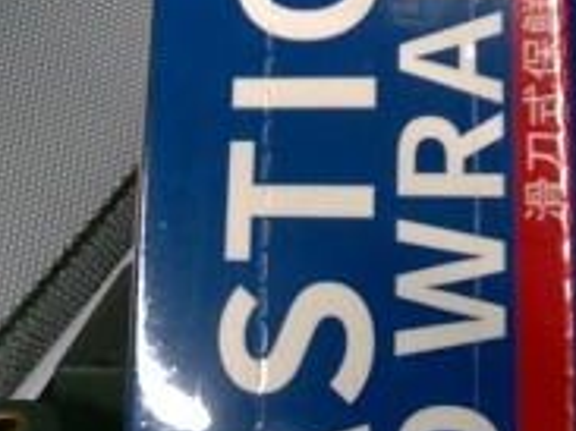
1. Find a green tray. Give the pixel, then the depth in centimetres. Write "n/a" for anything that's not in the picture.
n/a
2. How far does the camera sit from the box at (363,259)? Answer in a sentence. Write "n/a" for anything that's not in the picture.
The camera's distance to the box at (363,259) comes out to 7.1 cm.
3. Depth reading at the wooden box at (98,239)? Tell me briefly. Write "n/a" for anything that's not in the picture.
n/a
